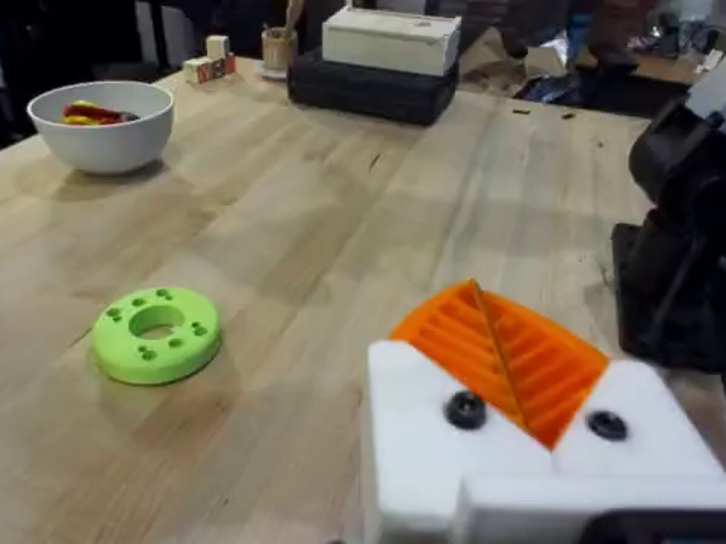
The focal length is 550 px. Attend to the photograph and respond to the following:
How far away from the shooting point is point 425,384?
0.121 meters

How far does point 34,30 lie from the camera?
2460 millimetres

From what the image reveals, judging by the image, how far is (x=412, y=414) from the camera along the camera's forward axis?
112 millimetres

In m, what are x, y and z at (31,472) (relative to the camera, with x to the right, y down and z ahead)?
(-0.191, 0.115, 0.308)

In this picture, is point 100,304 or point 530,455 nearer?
point 530,455

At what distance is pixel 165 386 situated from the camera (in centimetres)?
36.7

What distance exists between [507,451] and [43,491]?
29.6 centimetres

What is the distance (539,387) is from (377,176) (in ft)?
1.784

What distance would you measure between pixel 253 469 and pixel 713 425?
0.306 m

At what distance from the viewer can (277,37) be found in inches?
36.68

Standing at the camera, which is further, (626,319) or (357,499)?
(626,319)

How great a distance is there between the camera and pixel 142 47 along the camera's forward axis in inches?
121.18

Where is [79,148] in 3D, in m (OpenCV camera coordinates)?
(-0.291, -0.127, 0.556)

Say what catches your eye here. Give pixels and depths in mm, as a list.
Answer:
- light wooden table [362,197]: 611 mm
- black case [369,83]: 790 mm
- white round bowl [99,124]: 596 mm

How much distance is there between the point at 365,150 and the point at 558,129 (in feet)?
1.016

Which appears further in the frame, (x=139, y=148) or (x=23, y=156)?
(x=23, y=156)

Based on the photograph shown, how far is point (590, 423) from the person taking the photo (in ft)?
0.368

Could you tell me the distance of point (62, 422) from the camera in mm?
337
